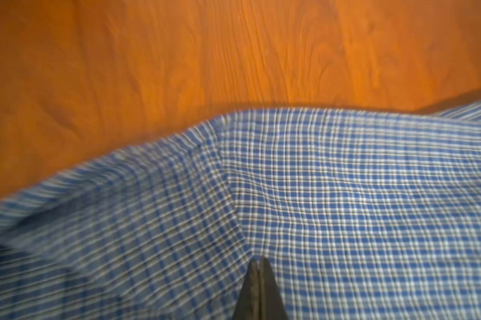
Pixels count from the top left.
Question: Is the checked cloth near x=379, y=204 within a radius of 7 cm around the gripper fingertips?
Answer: no

